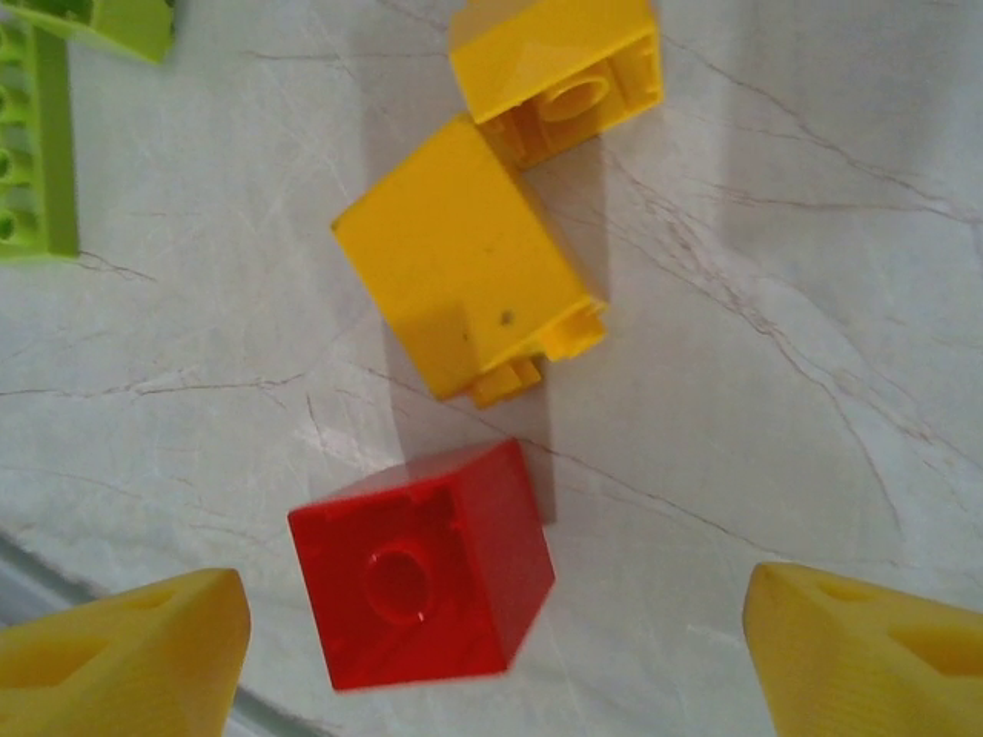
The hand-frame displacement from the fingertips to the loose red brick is 11 mm left, 2 mm up and 6 mm forward.
